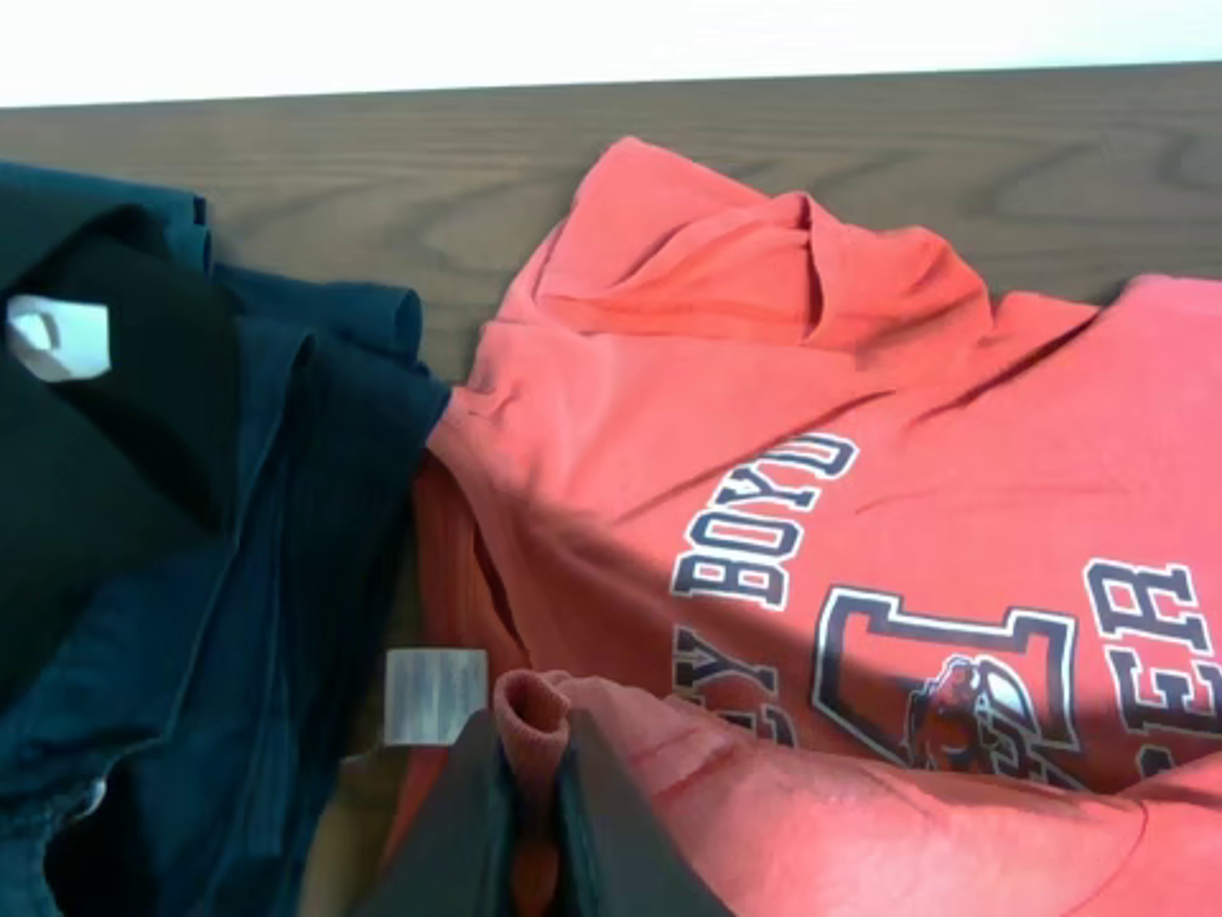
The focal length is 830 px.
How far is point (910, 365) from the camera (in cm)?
38.3
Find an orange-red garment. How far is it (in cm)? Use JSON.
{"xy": [912, 518], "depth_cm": 35.2}
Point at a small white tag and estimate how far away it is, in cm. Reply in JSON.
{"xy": [436, 691], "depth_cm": 28.3}
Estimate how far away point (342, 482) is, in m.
0.286
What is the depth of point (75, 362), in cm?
23.0
